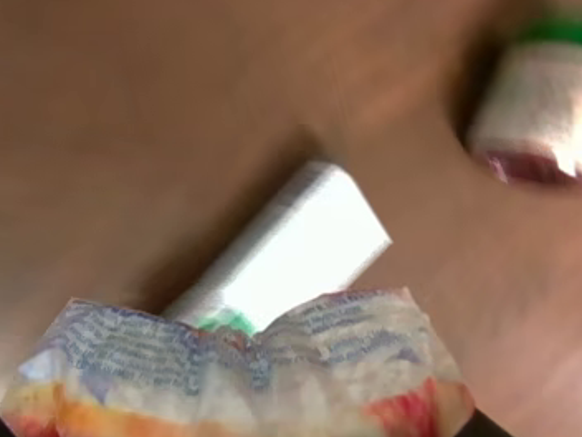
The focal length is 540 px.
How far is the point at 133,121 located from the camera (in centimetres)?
24.3

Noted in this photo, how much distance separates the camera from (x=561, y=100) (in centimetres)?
30.9

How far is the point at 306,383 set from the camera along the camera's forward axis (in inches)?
2.86

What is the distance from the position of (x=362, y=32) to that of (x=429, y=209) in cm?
11.3

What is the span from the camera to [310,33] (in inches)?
11.15

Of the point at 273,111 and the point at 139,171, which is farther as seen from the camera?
the point at 273,111

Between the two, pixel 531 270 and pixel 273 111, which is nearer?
pixel 273 111

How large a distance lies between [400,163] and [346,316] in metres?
0.249

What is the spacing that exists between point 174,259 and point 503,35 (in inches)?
9.71

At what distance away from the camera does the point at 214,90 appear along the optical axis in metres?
0.261

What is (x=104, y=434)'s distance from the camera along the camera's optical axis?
2.57 inches

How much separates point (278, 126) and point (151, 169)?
0.235ft

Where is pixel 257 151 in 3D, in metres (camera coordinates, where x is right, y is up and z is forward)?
(-0.018, 0.035, 0.277)

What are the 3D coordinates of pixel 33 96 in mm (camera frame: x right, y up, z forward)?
(-112, 53, 220)

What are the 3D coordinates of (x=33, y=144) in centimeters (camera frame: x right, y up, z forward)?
(-11.3, 3.2, 22.3)

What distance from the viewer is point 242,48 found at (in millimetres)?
266

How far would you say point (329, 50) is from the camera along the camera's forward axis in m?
0.291

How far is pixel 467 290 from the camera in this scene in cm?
36.3

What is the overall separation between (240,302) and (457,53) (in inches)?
7.87

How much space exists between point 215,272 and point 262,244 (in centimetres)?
2.7

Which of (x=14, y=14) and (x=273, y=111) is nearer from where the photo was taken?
(x=14, y=14)

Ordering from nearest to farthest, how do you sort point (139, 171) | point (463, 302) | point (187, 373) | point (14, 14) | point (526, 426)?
point (187, 373)
point (14, 14)
point (139, 171)
point (463, 302)
point (526, 426)

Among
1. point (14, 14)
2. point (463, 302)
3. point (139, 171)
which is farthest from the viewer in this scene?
point (463, 302)
